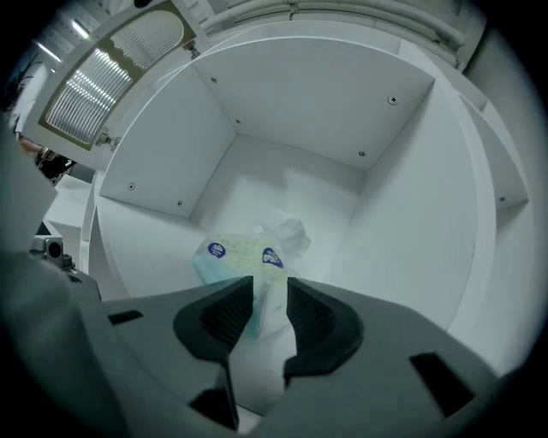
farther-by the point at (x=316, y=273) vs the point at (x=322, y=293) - 18.7cm
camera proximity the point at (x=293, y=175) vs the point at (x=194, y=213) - the point at (x=293, y=175)
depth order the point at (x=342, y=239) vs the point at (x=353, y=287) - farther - the point at (x=342, y=239)
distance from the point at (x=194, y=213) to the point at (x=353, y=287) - 40.8cm
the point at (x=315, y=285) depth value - 9.1cm
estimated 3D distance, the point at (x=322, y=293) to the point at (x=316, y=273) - 21.0cm
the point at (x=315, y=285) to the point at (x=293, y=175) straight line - 26.0cm
